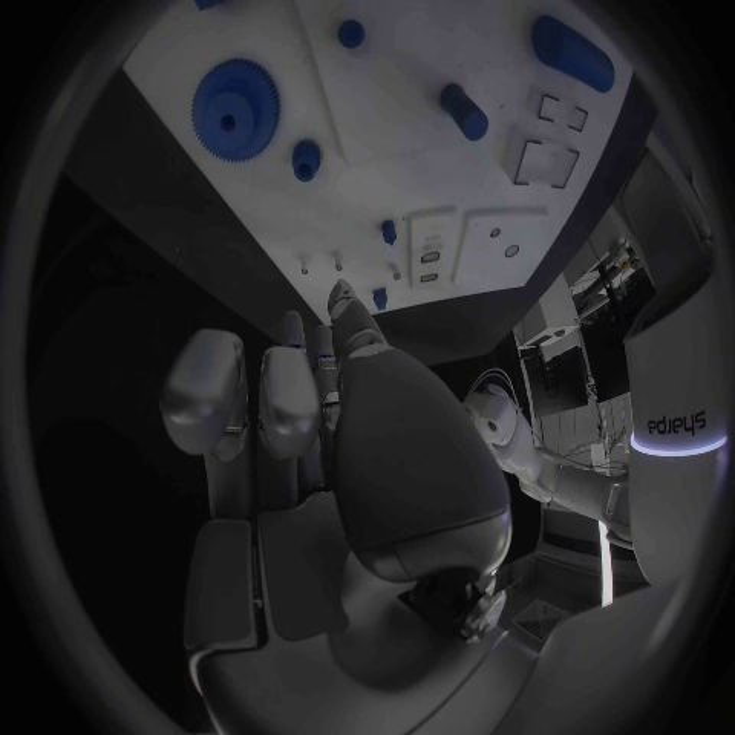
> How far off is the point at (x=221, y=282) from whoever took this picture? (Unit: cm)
23.2 centimetres.
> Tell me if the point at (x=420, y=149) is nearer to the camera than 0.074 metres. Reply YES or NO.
NO.
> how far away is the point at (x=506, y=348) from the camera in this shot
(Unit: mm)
1296 millimetres.
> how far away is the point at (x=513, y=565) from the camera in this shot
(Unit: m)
1.744 metres.
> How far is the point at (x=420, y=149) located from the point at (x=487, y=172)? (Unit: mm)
78 millimetres.
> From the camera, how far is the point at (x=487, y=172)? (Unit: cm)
14.0 centimetres.
